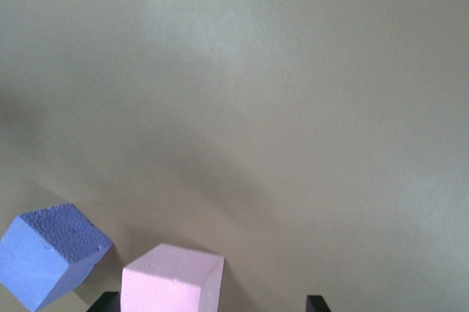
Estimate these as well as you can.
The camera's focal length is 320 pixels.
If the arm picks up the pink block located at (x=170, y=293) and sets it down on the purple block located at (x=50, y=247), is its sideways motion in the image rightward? no
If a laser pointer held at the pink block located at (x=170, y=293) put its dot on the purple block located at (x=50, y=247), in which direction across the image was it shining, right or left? left
